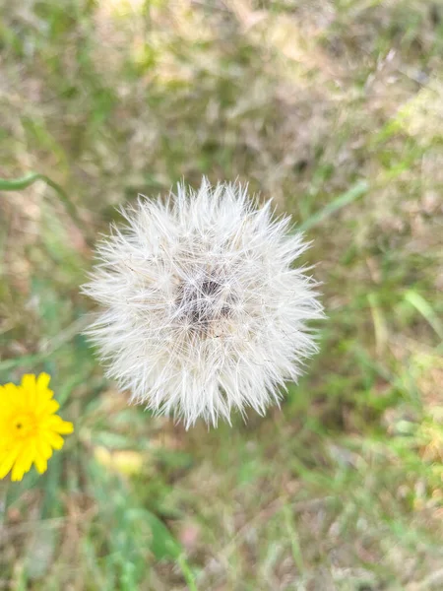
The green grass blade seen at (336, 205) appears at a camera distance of 19.8 centimeters.
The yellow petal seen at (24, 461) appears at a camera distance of 18.4 centimeters.
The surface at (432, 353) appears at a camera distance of 24.3 centimeters.
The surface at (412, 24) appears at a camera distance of 24.4 centimeters.
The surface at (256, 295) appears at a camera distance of 16.7 centimeters.
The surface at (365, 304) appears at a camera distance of 24.0 centimeters.
